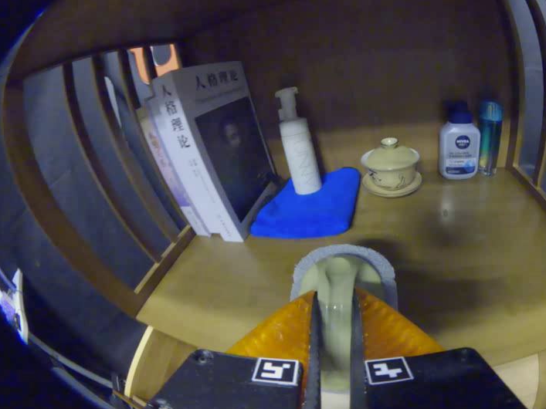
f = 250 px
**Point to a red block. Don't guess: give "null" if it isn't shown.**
null

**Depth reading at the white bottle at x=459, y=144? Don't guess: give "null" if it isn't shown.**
Approx. 27.0 centimetres.

